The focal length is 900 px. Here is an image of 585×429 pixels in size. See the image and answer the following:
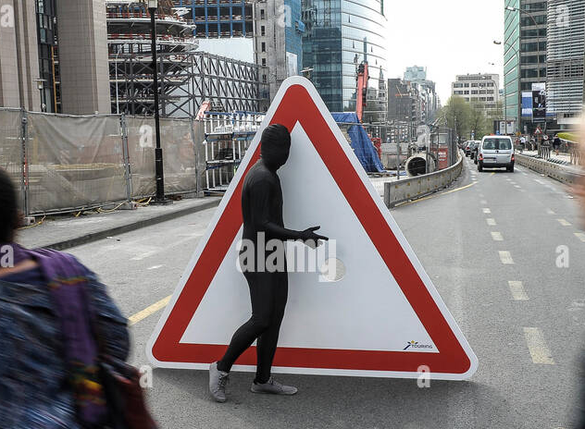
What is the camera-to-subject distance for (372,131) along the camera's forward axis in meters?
69.4

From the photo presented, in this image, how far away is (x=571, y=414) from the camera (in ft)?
18.7

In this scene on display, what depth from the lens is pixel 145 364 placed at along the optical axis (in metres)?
7.17

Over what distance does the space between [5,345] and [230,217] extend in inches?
172

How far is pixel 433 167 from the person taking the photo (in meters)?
43.4

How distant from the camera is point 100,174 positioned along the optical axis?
22.2 metres

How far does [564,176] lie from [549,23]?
144 feet

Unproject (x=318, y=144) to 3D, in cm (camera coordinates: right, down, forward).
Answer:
(19, -49, 641)

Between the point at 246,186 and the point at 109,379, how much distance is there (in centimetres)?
368

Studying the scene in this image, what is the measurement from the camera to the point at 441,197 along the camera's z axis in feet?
92.6

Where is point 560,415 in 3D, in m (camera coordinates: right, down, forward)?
(1.76, 1.32, 5.78)

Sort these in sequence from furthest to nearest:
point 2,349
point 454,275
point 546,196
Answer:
1. point 546,196
2. point 454,275
3. point 2,349

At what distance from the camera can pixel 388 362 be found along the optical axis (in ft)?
21.2

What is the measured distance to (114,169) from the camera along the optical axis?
75.1 feet

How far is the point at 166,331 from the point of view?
22.0ft

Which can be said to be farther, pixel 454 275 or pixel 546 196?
pixel 546 196

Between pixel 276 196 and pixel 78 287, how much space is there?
372 cm

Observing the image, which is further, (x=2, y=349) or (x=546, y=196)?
(x=546, y=196)

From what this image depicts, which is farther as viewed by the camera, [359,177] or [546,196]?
[546,196]

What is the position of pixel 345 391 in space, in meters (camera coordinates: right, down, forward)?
(0.39, 1.29, 6.40)

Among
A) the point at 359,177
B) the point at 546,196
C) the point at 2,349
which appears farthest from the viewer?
the point at 546,196

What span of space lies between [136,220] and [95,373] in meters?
17.6

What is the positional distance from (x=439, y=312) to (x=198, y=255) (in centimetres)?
179
